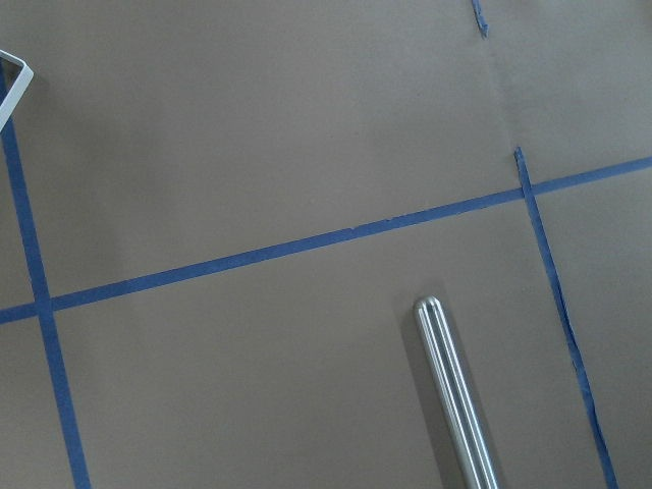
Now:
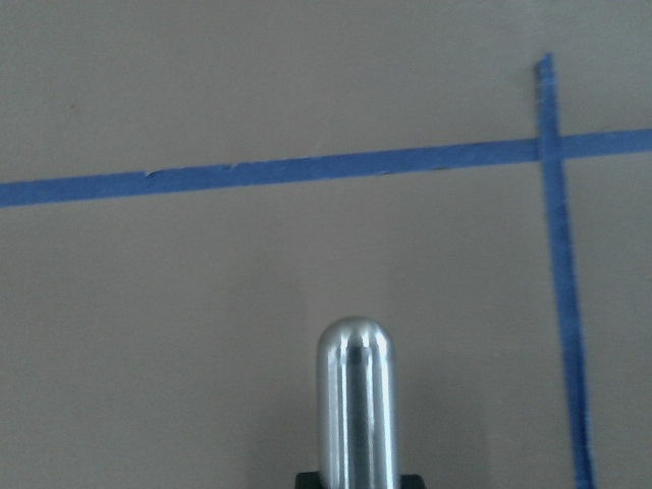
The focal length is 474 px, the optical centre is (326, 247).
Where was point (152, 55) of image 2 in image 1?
[360, 146]
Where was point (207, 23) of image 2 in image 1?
[385, 126]
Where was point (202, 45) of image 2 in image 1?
[385, 138]
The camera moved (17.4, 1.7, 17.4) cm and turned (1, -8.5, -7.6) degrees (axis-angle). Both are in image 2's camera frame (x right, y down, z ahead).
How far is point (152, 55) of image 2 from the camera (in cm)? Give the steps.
Same point in image 1: (360, 146)
Lens distortion: small
With the camera's turn undone = (360, 146) rotated by (-1, 8.5, 7.6) degrees = (444, 162)
Disparity in x = 444 − 152 = 292 px
Pixels from centre = 444 − 326 = 118 px
Depth = (focal length × move right − pixels from centre × move ahead) ÷ disparity = (474 × 17.4 − 118 × 17.4) ÷ 292 = (8247.6 − 2053.2) ÷ 292 = 6194.4 ÷ 292 = 21.2 cm
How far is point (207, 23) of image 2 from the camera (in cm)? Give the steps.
Same point in image 1: (385, 126)
Lens distortion: small
With the camera's turn undone = (385, 126) rotated by (-1, 8.5, 7.6) degrees = (473, 145)
Disparity in x = 473 − 207 = 266 px
Pixels from centre = 473 − 326 = 147 px
Depth = (focal length × move right − pixels from centre × move ahead) ÷ disparity = (474 × 17.4 − 147 × 17.4) ÷ 266 = (8247.6 − 2557.8) ÷ 266 = 5689.8 ÷ 266 = 21.4 cm
